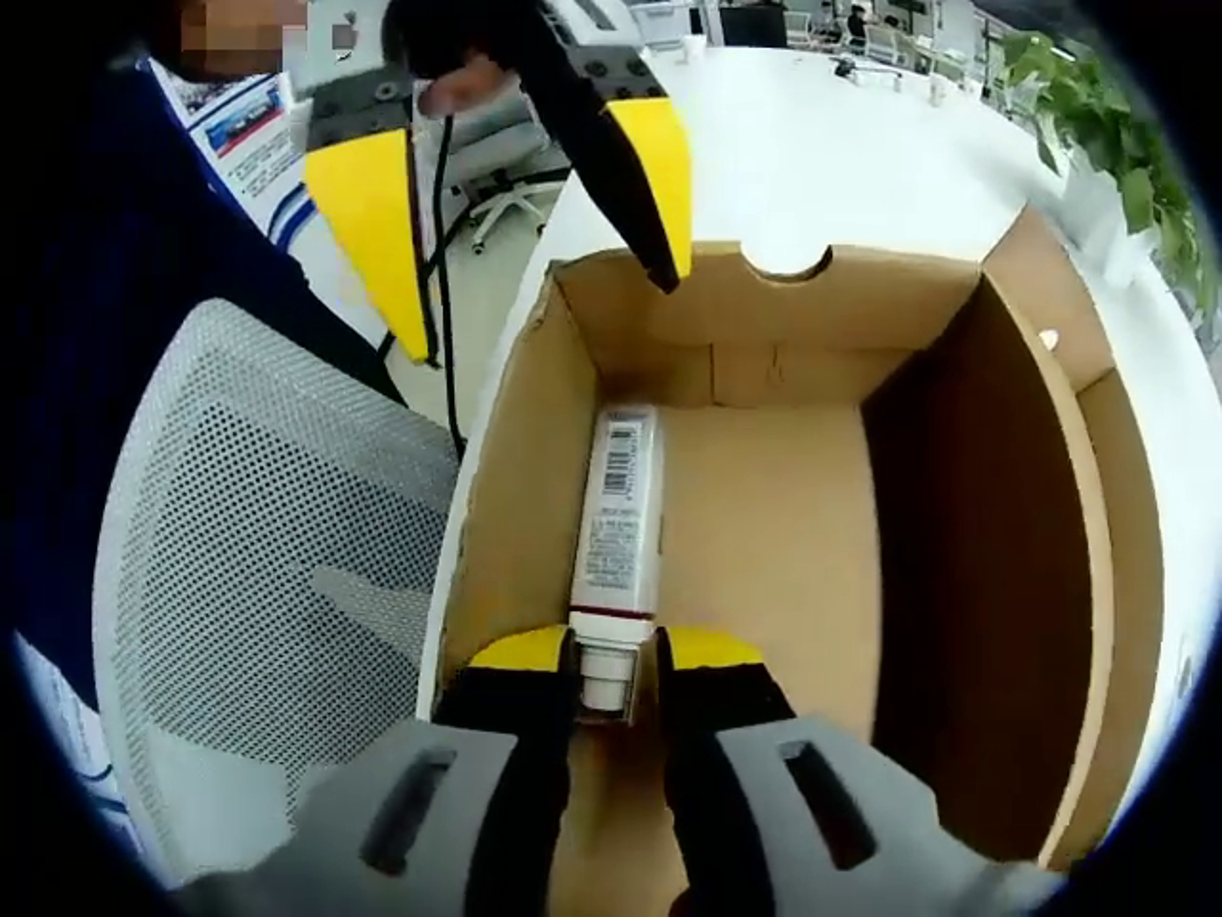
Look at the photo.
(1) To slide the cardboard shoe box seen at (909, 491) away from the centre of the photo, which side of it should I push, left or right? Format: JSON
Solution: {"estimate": "left"}
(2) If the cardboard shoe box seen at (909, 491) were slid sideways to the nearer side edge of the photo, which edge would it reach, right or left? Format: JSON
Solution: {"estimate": "right"}
